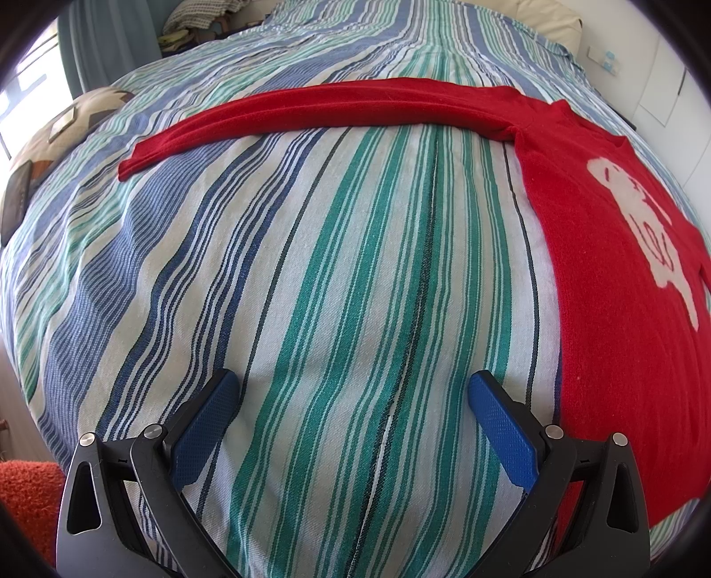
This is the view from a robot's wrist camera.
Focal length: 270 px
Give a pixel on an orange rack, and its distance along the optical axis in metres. This photo doesn't show any orange rack.
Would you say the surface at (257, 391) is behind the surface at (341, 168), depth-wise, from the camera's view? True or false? False
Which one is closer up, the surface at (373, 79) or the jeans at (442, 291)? I can't find the jeans in this picture.
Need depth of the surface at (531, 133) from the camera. Looks like 0.170 meters.
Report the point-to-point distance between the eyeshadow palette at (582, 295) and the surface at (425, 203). I can't tell, because I don't see any eyeshadow palette.
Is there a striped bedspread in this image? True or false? True
